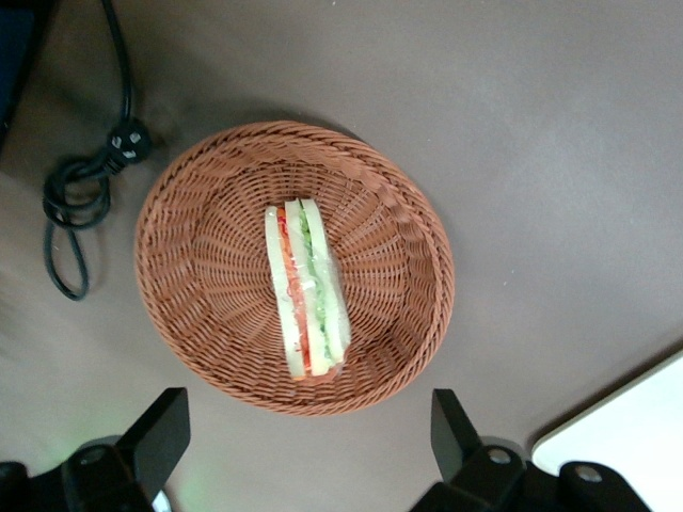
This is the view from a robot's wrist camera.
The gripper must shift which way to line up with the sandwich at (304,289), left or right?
left
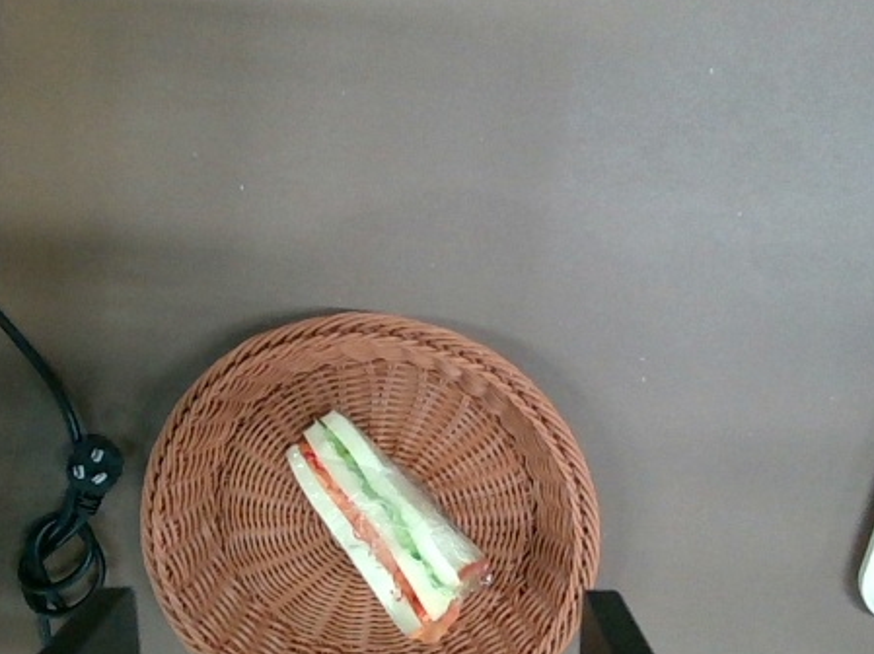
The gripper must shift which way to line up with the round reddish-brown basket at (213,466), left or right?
left
